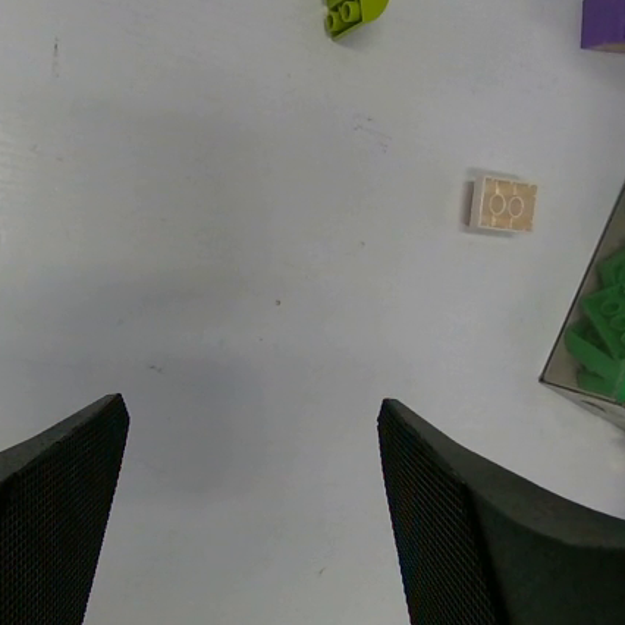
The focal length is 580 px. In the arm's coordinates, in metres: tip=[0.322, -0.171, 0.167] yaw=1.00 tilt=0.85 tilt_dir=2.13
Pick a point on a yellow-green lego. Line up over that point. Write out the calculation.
Yellow-green lego: pixel (351, 5)
Going straight down, the gripper lands at: (127, 335)
Gap right in the picture ≈ 0.107 m
Gap up in the picture ≈ 0.163 m
Picture right, in the arm's axes = (cos(yaw), sin(yaw)) = (cos(1.00), sin(1.00)) = (0.540, 0.841)
Picture up, in the arm's axes = (-sin(yaw), cos(yaw)) = (-0.841, 0.540)
Move = gap right * picture right + gap up * picture up = 0.107 * (0.540, 0.841) + 0.163 * (-0.841, 0.540) = (-0.079, 0.178) m
New position = tip + move = (0.322, -0.171) + (-0.079, 0.178) = (0.243, 0.007) m
Distance to move = sqrt((-0.079)^2 + 0.178^2) = 0.195 m
Lined up before moving (within 0.02 m)? 0.195 >= 0.02, so no
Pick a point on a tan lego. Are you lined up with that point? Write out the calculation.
Tan lego: pixel (505, 203)
Going straight down, the gripper lands at: (127, 335)
Gap right in the picture ≈ 0.229 m
Gap up in the picture ≈ 0.075 m
Picture right, in the arm's axes = (cos(yaw), sin(yaw)) = (cos(1.00), sin(1.00)) = (0.540, 0.841)
Picture up, in the arm's axes = (-sin(yaw), cos(yaw)) = (-0.841, 0.540)
Move = gap right * picture right + gap up * picture up = 0.229 * (0.540, 0.841) + 0.075 * (-0.841, 0.540) = (0.061, 0.233) m
New position = tip + move = (0.322, -0.171) + (0.061, 0.233) = (0.383, 0.062) m
Distance to move = sqrt(0.061^2 + 0.233^2) = 0.241 m
Lined up (within 0.02 m)? 0.241 >= 0.02, so no
